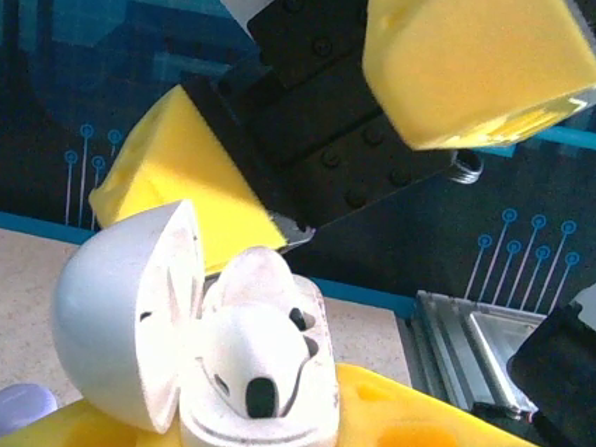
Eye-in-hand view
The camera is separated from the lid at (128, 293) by 0.062 meters.
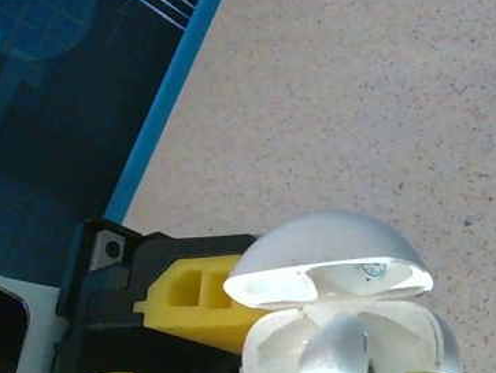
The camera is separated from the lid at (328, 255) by 0.110 meters.
